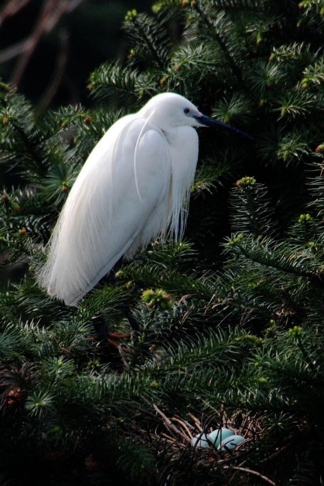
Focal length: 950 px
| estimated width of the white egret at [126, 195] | 0.18 meters |
